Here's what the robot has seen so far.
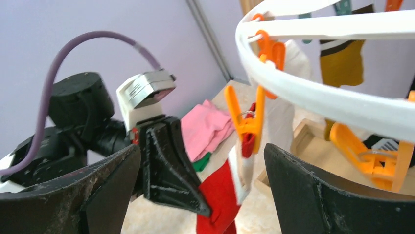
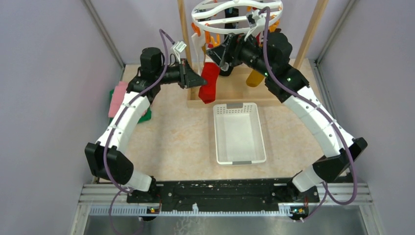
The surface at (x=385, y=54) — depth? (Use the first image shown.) 44.0 cm
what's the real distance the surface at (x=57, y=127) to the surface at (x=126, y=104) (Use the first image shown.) 11.1 cm
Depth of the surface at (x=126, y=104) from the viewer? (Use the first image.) 22.7 cm
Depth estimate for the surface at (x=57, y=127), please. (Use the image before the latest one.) 26.3 cm
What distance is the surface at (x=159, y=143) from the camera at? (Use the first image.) 23.7 cm
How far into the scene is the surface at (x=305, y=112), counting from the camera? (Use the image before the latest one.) 67.0 cm
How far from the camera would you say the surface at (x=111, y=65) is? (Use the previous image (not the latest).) 65.1 cm
